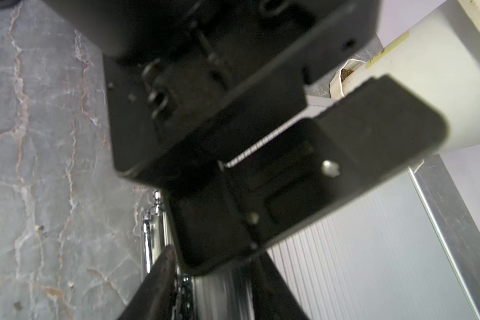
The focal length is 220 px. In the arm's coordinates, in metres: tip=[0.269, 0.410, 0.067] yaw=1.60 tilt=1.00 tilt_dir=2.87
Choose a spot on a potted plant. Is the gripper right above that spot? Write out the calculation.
Potted plant: pixel (450, 58)
Where the gripper would land: (211, 260)
Error right in the picture ≈ 0.211 m
Error up in the picture ≈ 0.151 m
Picture right, in the arm's axes = (cos(yaw), sin(yaw)) = (cos(1.60), sin(1.60)) = (-0.029, 1.000)
Picture up, in the arm's axes = (-sin(yaw), cos(yaw)) = (-1.000, -0.029)
Move = error right × picture right + error up × picture up = 0.211 × (-0.029, 1.000) + 0.151 × (-1.000, -0.029) = (-0.157, 0.207) m
Target = tip + move = (0.269, 0.410) + (-0.157, 0.207) = (0.112, 0.617) m
Length of the move = √((-0.157)² + 0.207²) = 0.260 m
Lined up (within 0.02 m)? 0.260 ≥ 0.02, so no
